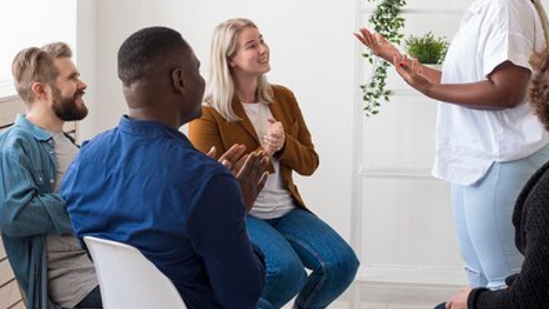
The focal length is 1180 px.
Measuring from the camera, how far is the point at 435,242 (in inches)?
203

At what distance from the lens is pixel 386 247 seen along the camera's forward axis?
5.20m

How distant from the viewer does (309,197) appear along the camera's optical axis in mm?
5196

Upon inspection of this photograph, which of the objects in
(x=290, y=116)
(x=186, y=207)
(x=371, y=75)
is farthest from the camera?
(x=371, y=75)

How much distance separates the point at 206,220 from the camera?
2.38 meters

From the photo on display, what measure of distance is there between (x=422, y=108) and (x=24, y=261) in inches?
87.7

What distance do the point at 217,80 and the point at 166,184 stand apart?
5.01 feet

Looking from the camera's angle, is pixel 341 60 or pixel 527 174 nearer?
pixel 527 174

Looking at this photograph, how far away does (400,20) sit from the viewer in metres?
4.70

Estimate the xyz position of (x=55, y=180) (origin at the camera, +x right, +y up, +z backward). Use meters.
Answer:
(-0.65, -0.08, -3.52)

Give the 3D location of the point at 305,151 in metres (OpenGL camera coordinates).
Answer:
(0.10, 0.01, -3.96)

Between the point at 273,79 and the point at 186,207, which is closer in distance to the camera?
the point at 186,207

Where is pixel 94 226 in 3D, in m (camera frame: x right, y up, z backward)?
(-0.39, -0.16, -2.56)

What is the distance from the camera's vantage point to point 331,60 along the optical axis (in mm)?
5102

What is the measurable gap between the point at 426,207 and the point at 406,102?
47cm

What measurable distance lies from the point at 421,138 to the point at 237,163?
2.37 meters

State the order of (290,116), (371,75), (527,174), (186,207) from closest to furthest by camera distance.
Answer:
(186,207), (527,174), (290,116), (371,75)

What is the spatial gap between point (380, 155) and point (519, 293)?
8.62ft

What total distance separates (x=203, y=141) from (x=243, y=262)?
55.8 inches

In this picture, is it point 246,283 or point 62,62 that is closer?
point 246,283

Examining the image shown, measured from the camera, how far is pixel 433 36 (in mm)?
5007

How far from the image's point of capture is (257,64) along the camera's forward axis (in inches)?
154

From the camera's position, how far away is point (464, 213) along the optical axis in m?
3.35
